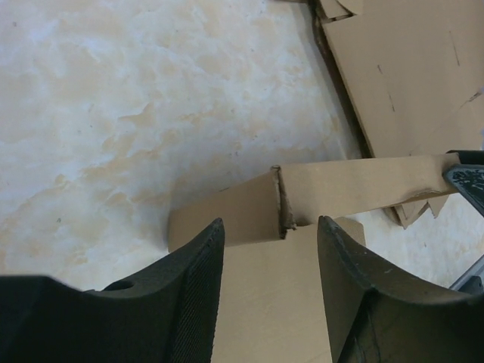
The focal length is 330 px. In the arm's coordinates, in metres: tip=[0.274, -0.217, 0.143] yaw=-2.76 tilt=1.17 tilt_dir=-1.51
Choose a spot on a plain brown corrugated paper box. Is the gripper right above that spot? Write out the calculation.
Plain brown corrugated paper box: at (271, 319)
Spot straight below the gripper: (273, 224)
Offset right in the image ≈ 0.099 m
Offset up in the image ≈ -0.075 m
Image right, in the arm's axes = (cos(yaw), sin(yaw)) = (cos(-2.76), sin(-2.76)) = (-0.928, -0.372)
Image up, in the arm's axes = (-sin(yaw), cos(yaw)) = (0.372, -0.928)
Move = offset right × image right + offset up × image up = 0.099 × (-0.928, -0.372) + (-0.075) × (0.372, -0.928) = (-0.120, 0.033) m
Target = tip + move = (0.274, -0.217) + (-0.120, 0.033) = (0.154, -0.184) m
Length of the move = √((-0.120)² + 0.033²) = 0.124 m
Lined up (within 0.02 m)? 0.124 ≥ 0.02, so no
